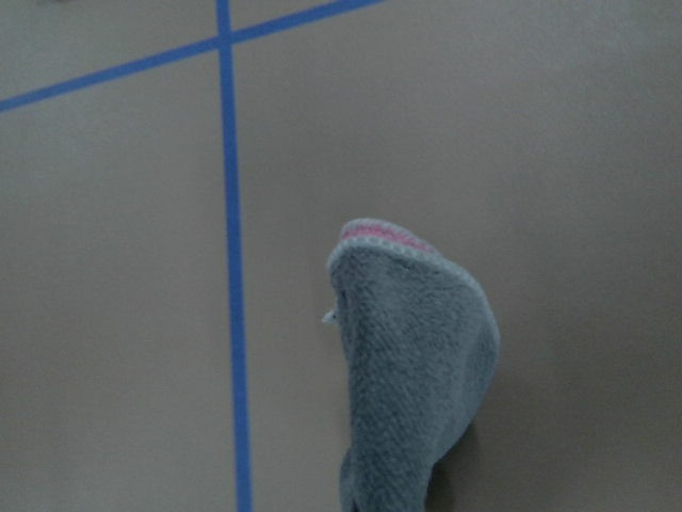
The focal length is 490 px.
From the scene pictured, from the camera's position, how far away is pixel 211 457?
0.984ft

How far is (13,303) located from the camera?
14.24 inches

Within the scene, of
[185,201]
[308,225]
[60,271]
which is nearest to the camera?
[308,225]

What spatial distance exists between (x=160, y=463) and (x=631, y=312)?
0.286 metres

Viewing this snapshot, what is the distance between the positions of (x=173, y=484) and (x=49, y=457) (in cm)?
9.9

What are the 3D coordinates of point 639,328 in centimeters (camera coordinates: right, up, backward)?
(14.8, -3.7, -24.5)

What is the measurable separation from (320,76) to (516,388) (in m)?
0.220

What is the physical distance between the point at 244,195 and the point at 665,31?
25.6 cm

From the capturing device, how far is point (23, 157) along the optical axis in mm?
379

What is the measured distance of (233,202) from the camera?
321mm

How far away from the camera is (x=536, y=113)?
0.274 m

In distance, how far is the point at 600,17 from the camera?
27.2 cm

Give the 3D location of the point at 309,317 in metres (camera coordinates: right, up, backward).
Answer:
(-0.020, -0.038, -0.295)

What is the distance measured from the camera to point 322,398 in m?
0.286

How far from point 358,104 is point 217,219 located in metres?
0.117

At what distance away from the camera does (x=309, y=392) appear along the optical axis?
0.288 metres

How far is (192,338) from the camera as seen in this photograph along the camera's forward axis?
31.5 cm

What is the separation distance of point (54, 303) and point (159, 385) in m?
0.105

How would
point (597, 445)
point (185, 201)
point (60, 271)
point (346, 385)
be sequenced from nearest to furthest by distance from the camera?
point (597, 445) < point (346, 385) < point (185, 201) < point (60, 271)

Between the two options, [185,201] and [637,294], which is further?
[185,201]

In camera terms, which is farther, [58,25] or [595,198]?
[58,25]

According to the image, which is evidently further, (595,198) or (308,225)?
(308,225)

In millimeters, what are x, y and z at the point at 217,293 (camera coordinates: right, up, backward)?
(-79, -25, -315)
